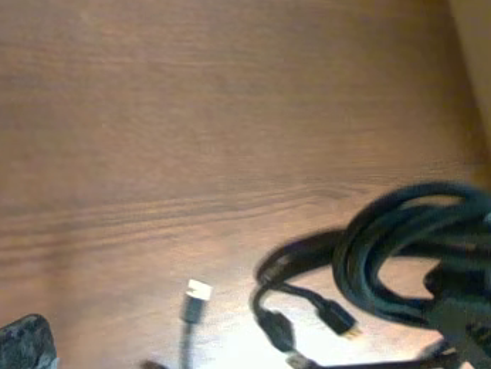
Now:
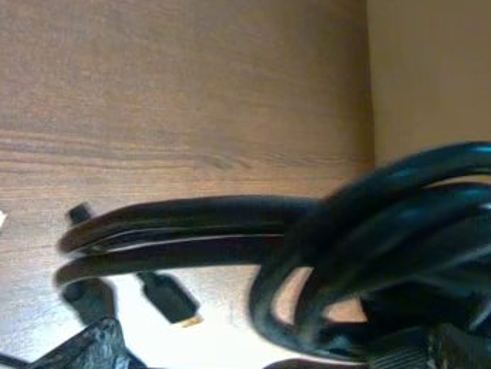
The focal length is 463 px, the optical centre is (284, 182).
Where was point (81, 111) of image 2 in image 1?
[206, 172]
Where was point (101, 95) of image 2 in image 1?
[220, 154]
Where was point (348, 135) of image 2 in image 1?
[457, 140]
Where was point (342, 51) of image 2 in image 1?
[433, 58]
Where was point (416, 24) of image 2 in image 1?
out of view
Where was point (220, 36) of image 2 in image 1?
[313, 74]
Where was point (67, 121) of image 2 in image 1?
[196, 184]
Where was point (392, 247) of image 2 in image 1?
moved
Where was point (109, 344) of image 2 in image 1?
on the gripper
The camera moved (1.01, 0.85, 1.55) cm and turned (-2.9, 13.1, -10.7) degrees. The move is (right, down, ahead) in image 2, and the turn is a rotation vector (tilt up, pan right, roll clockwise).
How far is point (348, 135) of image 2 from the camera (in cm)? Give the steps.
In image 1: (457, 140)
Lens distortion: small
Corrected for the turn = (457, 140) rotated by (2.9, -13.1, 10.7) degrees = (352, 141)
Parallax in y = 141 - 135 = 6 px, too small to triangulate
Depth ≈ 84.9 cm
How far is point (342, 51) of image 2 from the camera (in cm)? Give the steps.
In image 1: (433, 58)
Lens distortion: small
Corrected for the turn = (433, 58) rotated by (2.9, -13.1, 10.7) degrees = (346, 59)
Parallax in y = 59 - 51 = 8 px, too small to triangulate
Depth ≈ 84.6 cm
